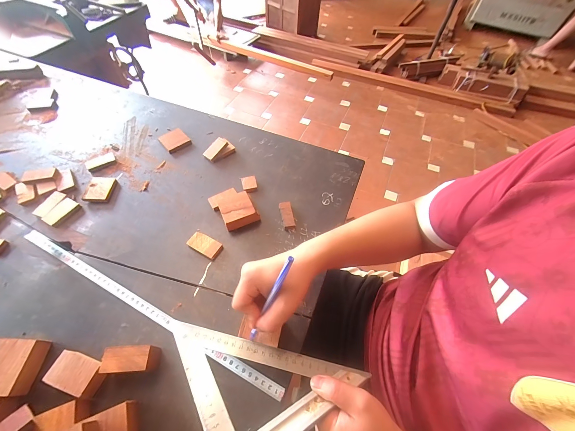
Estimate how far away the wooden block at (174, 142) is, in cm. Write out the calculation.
Opposite edges: (162, 146), (185, 134)
Physical size ≈ 5.9 cm
Size in pixels = √((185 − 162)² + (146 − 134)²) = 26 px
Focal length ≈ 250 px
Depth = focal length × physical size ÷ size in pixels = 250 × 5.9 ÷ 26 = 56.7 cm
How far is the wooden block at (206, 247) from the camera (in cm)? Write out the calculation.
Opposite edges: (190, 237), (219, 253)
Physical size ≈ 5.6 cm
Size in pixels = √((219 − 190)² + (253 − 237)²) = 33 px
Depth = focal length × physical size ÷ size in pixels = 250 × 5.6 ÷ 33 = 42.4 cm
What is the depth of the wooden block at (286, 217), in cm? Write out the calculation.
Opposite edges: (284, 201), (291, 230)
Physical size ≈ 5.4 cm
Size in pixels = √((291 − 284)² + (230 − 201)²) = 30 px
Depth = focal length × physical size ÷ size in pixels = 250 × 5.4 ÷ 30 = 45.0 cm
